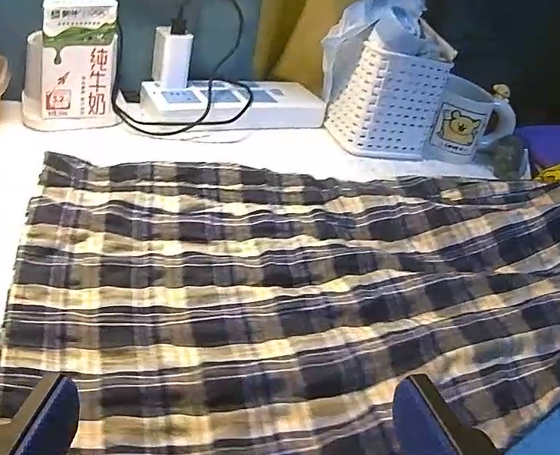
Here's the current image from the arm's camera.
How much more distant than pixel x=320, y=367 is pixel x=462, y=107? 253 millimeters
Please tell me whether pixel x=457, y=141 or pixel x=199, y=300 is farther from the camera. pixel x=457, y=141
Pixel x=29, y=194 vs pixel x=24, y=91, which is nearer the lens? pixel x=29, y=194
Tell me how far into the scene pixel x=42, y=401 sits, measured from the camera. 91 millimeters
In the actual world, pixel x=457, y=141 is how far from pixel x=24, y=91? 465 millimeters
